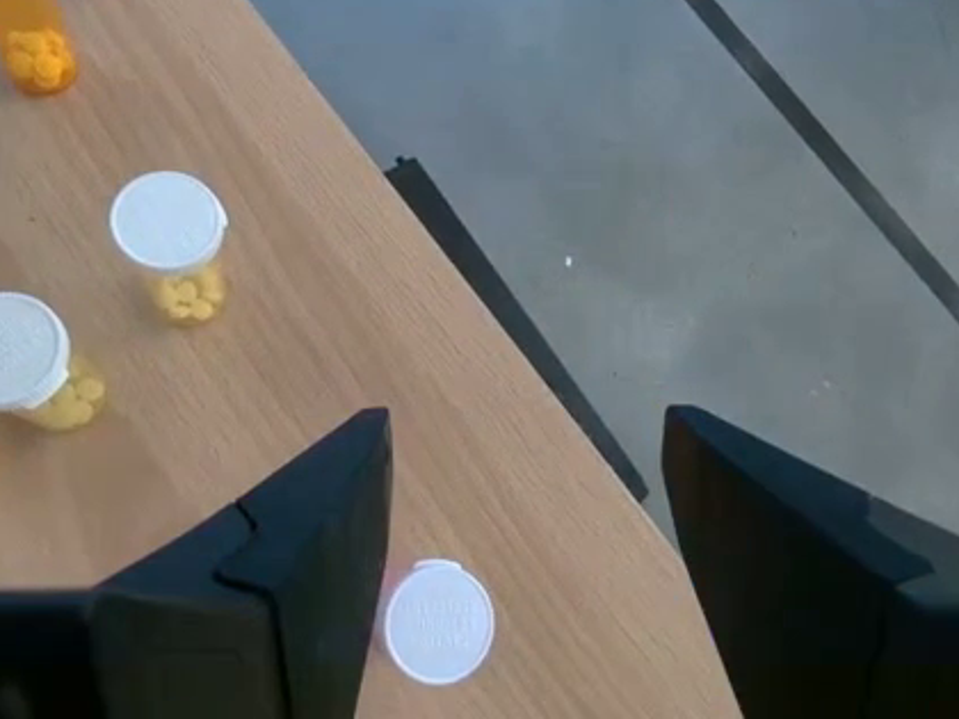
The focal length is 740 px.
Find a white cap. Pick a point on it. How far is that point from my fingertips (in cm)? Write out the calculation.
Where the fingertips would meet: pixel (540, 434), depth ≈ 10.9 cm
White cap: pixel (437, 621), depth ≈ 17.0 cm
Forward = object depth - fingertip depth = 17.0 - 10.9 = 6.1 cm
Right of the fingertips ≈ -1.8 cm
Down from the fingertips ≈ 5.4 cm
Distance = sqrt(forward^2 + right^2 + down^2) = sqrt(6.1^2 + (-1.8)^2 + 5.4^2) = 8.3 cm
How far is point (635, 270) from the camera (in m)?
1.440
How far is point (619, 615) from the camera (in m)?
0.244
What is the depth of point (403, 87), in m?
1.431
